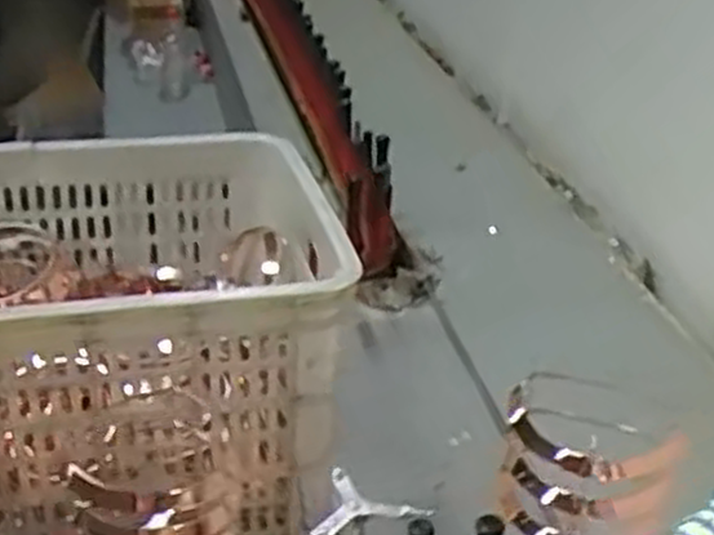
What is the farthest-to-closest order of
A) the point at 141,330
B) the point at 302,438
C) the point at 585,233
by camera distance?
the point at 585,233 → the point at 302,438 → the point at 141,330

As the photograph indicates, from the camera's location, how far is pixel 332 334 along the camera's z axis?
0.824 m

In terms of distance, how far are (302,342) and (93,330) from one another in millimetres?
172

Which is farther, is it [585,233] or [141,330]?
[585,233]

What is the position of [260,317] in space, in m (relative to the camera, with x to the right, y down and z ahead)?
(-0.078, 0.041, 0.808)

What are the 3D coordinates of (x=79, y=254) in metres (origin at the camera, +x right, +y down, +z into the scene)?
(-0.294, -0.014, 1.052)

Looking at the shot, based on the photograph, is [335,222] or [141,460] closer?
[141,460]

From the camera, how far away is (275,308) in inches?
31.60

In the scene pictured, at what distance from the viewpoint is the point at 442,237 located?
159.5 cm

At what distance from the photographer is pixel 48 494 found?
83.5cm

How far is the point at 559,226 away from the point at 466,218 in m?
0.147

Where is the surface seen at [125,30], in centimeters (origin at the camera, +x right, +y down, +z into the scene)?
(-64.1, -65.8, 278.6)

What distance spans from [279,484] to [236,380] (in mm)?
113

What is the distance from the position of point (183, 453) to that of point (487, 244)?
81.9 centimetres

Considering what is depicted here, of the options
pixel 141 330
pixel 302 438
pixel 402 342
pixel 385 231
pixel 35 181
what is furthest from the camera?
pixel 385 231

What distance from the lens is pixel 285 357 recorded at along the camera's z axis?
2.735ft

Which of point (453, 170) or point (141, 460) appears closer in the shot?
point (141, 460)

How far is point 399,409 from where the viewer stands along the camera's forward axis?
1.170m

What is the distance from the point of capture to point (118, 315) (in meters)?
0.755

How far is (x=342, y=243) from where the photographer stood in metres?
0.961

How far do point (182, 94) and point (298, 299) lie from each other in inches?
71.67

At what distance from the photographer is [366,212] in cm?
133.0

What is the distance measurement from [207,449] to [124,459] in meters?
0.073
